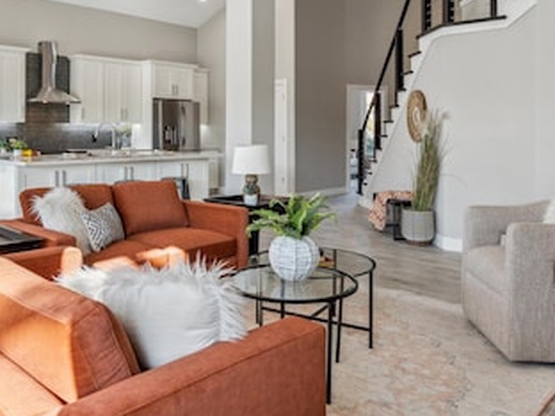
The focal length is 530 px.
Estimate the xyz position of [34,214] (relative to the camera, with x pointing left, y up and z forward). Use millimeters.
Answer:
(1677, -36, 3549)

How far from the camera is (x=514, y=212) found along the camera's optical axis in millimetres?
3695

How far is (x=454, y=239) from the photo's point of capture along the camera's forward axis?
5.72 meters

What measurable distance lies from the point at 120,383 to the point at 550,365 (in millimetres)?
2594

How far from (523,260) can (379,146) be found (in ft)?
16.9

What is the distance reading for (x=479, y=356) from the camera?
3.16 m

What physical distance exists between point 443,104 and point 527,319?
3217 mm

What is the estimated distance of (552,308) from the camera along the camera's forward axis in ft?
9.78

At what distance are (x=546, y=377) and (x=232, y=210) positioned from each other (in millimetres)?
2317

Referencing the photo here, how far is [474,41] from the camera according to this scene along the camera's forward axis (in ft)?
17.4

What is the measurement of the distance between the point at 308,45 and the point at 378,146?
2.58 meters

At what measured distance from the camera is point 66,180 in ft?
21.1

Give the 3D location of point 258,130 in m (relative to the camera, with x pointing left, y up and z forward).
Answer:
(0.24, 0.94, 6.26)

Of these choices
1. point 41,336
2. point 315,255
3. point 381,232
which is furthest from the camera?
point 381,232

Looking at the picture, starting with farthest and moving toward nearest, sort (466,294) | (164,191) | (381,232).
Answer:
(381,232) > (164,191) > (466,294)

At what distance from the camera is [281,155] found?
9.42 m

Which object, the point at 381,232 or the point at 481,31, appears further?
the point at 381,232

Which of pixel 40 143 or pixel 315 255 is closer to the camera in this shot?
pixel 315 255

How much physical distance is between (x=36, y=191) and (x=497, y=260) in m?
3.13

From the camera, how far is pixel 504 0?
198 inches

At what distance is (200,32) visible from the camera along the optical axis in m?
10.2

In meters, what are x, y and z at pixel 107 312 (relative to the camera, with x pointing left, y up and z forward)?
(0.42, -0.25, 1.30)

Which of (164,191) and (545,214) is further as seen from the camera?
(164,191)
